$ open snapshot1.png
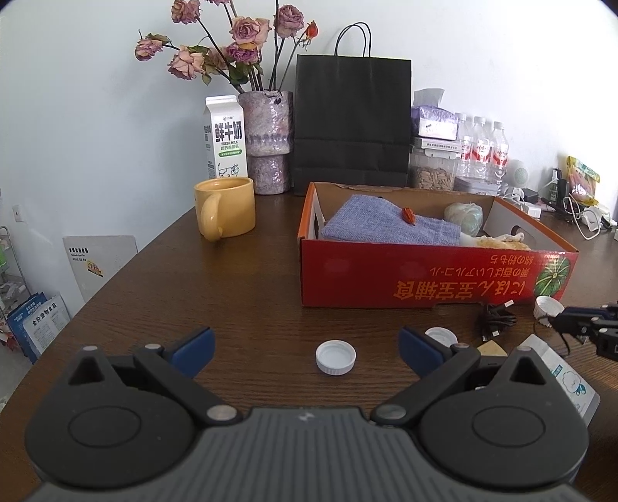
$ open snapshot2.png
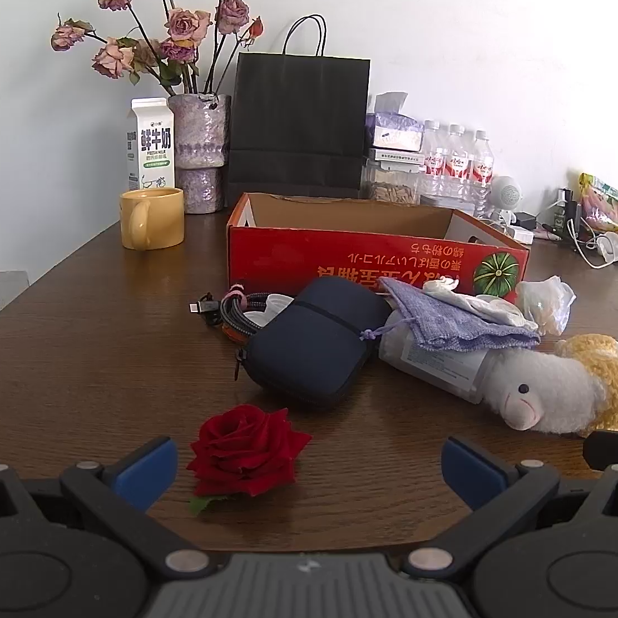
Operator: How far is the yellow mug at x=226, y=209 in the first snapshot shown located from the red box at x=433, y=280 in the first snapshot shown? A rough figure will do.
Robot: The Euclidean distance from the yellow mug at x=226, y=209 in the first snapshot shown to the red box at x=433, y=280 in the first snapshot shown measures 0.30 metres.
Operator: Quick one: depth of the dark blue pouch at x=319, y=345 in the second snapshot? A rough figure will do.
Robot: Looking through the camera, the dark blue pouch at x=319, y=345 in the second snapshot is about 0.27 metres away.
